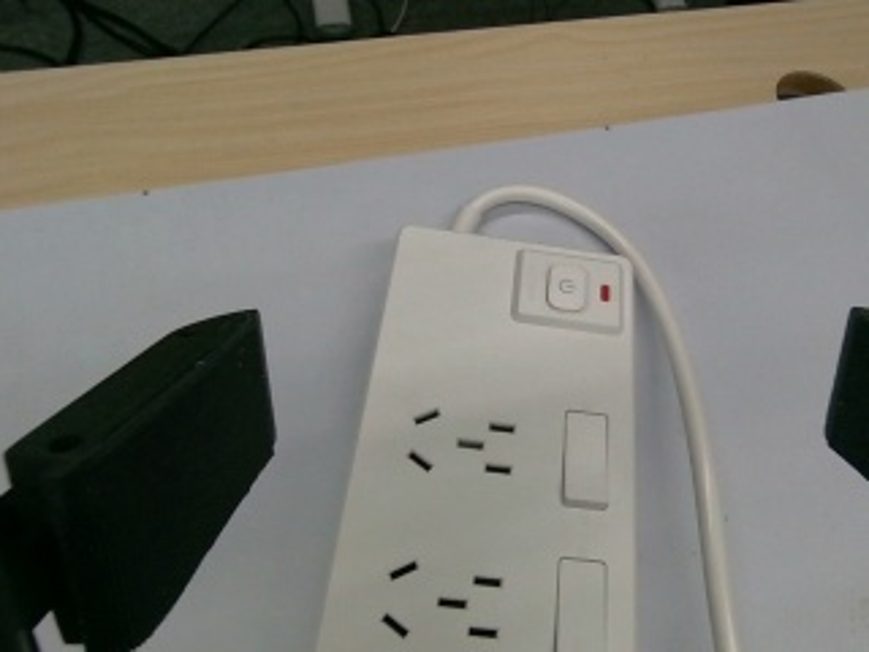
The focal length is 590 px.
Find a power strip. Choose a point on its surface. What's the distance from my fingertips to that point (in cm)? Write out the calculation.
Where the fingertips would meet: pixel (561, 365), depth ≈ 11.4 cm
Power strip: pixel (484, 552), depth ≈ 16.3 cm
Ahead = object depth − fingertip depth = 16.3 − 11.4 = 4.9 cm
Right of the fingertips ≈ -1.7 cm
Down from the fingertips ≈ 5.5 cm
Total distance = √(ahead² + right² + down²) = √(4.9² + (-1.7)² + 5.5²) = 7.6 cm
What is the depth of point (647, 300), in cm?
22.7
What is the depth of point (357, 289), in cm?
22.4
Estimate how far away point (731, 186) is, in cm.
26.8
